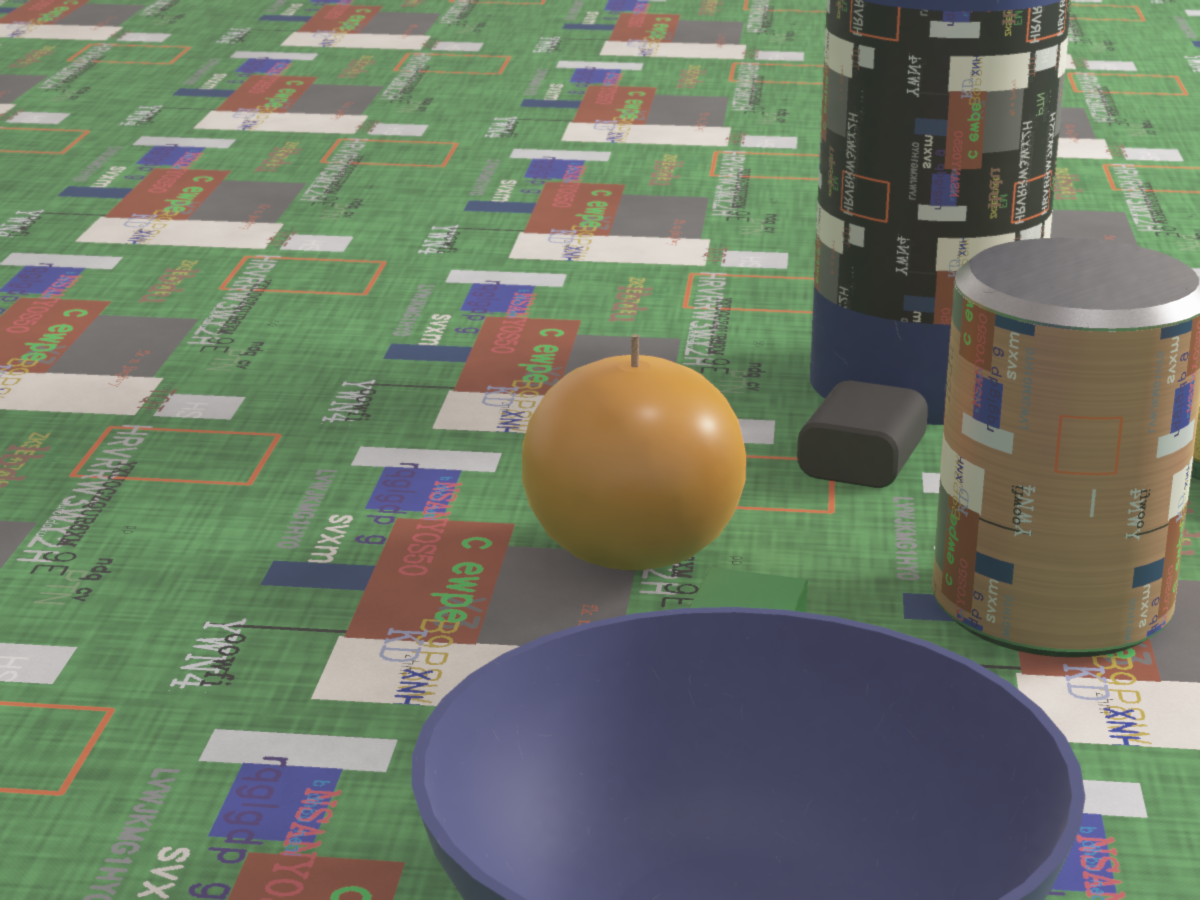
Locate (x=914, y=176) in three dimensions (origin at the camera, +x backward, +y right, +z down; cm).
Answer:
(-79.1, 11.3, -9.8)

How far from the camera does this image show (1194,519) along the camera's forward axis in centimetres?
75.1

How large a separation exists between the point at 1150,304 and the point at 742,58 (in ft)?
2.552

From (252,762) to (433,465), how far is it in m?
0.206

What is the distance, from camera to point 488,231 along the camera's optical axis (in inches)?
41.03

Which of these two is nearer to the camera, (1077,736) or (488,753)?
(488,753)

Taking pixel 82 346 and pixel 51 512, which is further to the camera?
pixel 82 346

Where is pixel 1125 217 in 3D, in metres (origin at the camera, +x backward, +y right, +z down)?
(-1.069, 0.254, -0.112)

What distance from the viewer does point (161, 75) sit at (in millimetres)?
1320

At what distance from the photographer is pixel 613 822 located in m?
0.559

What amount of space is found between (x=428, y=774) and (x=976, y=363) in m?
0.222

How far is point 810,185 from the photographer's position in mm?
1116

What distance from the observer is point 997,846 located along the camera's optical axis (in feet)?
1.724

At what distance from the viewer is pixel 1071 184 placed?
1.120 metres

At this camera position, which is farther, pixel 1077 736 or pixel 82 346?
pixel 82 346

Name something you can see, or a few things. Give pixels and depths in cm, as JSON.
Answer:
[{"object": "can", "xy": [1067, 444], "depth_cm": 63.0}]

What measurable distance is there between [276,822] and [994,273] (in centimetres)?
25.8

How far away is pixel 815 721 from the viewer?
574 millimetres
